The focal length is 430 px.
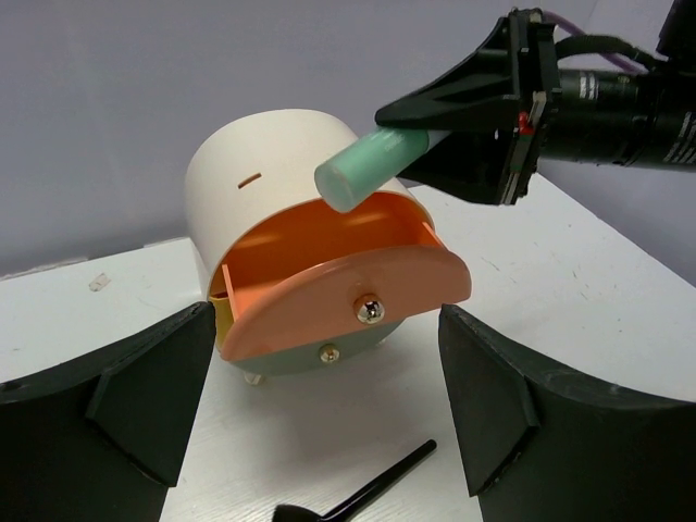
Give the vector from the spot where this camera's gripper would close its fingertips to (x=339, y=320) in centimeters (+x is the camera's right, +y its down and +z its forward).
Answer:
(0.5, 2.5, 17.3)

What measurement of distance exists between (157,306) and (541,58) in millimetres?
508

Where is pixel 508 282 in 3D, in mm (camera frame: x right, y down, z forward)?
(254, 26, 642)

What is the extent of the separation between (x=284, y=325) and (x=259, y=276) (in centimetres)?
7.6

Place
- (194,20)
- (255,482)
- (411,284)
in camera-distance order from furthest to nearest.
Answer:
(194,20) > (255,482) > (411,284)

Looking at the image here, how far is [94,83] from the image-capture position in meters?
0.495

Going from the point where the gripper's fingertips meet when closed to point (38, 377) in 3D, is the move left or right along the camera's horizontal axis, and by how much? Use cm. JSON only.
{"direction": "left", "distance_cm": 5.3}

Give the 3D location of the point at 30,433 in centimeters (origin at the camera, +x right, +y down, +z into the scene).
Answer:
(-4.6, 2.5, 6.2)

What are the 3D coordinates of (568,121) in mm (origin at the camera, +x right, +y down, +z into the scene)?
(136, -85, 251)

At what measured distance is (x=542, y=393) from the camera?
0.073m

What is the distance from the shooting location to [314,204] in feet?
1.386

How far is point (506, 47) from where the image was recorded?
266 millimetres

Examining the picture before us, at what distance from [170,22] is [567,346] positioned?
25.06 inches

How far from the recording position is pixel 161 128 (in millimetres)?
564

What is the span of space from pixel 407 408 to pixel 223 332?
236 millimetres

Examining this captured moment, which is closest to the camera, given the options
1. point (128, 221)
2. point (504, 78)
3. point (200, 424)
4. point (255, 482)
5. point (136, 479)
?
point (136, 479)

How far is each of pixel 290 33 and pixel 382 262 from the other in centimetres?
40.6

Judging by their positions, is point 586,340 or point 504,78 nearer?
point 504,78

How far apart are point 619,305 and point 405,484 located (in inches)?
16.98

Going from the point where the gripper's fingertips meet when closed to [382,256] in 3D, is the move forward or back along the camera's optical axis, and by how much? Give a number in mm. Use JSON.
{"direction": "forward", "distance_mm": 146}

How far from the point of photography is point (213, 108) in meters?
0.575

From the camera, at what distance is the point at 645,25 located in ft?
2.243

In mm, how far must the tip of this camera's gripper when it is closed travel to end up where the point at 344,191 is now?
108

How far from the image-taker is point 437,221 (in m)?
0.736

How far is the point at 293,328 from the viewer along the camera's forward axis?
1.019 feet

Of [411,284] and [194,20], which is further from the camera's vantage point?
[194,20]

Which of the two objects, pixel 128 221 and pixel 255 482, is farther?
pixel 128 221
